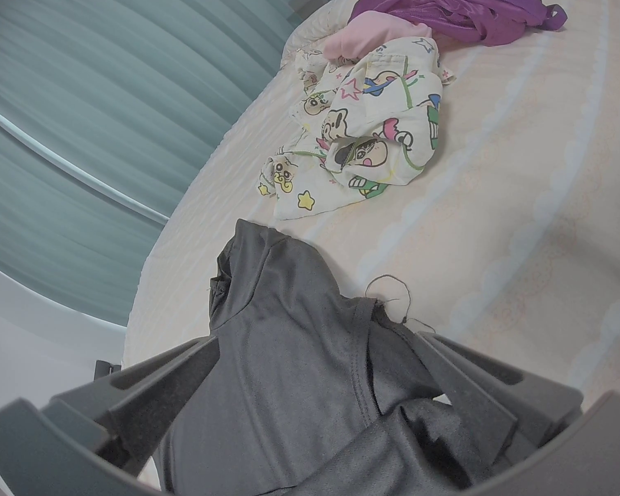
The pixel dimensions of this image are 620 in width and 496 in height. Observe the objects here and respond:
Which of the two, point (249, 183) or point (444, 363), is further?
point (249, 183)

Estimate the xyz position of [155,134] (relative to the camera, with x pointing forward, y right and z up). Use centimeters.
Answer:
(105.5, -99.2, 70.2)

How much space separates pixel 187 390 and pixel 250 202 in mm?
338

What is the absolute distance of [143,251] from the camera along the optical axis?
1483mm

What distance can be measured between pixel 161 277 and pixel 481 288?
87.0cm

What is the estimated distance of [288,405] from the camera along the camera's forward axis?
16.0 centimetres

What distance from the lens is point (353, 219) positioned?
198 millimetres

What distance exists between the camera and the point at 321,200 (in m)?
0.217

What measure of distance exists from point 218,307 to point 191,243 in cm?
33.8

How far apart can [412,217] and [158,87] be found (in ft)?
5.054

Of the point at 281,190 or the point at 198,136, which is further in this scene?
the point at 198,136

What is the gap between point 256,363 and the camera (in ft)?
0.655

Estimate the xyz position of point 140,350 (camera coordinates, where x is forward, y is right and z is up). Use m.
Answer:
(0.575, -0.577, -0.359)

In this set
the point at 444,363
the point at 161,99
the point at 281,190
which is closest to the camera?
the point at 444,363

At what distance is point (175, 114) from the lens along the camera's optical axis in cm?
103.9

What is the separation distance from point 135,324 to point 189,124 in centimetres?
118.6

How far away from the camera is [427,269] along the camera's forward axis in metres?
0.137

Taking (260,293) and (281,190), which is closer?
(260,293)

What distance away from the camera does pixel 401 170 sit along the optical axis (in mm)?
160

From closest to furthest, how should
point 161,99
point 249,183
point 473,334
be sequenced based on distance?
point 473,334, point 249,183, point 161,99

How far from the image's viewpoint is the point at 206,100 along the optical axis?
1.067 m

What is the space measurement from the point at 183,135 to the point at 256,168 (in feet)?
3.744

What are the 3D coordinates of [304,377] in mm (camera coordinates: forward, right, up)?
(162, -5, -107)
